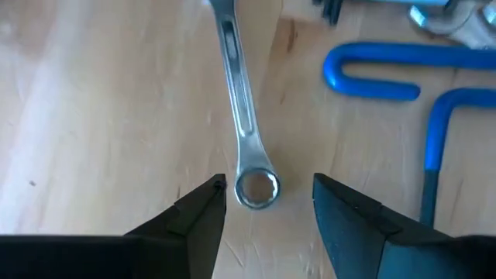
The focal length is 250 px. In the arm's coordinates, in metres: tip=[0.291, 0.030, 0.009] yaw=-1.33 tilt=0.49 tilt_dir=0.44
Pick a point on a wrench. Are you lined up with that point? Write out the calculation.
Wrench: pixel (244, 116)
Where the gripper would land: (273, 184)
Offset right in the image ~ -0.014 m
Offset up in the image ~ 0.034 m
Image right, in the arm's axes = (cos(yaw), sin(yaw)) = (cos(-1.33), sin(-1.33)) = (0.238, -0.971)
Image up, in the arm's axes = (-sin(yaw), cos(yaw)) = (0.971, 0.238)
Move = offset right * image right + offset up * image up = -0.014 * (0.238, -0.971) + 0.034 * (0.971, 0.238) = (0.030, 0.022) m
Target = tip + move = (0.291, 0.030) + (0.030, 0.022) = (0.321, 0.052) m
Distance to move = sqrt(0.030**2 + 0.022**2) = 0.037 m
Lined up (within 0.02 m)? 0.037 >= 0.02, so no
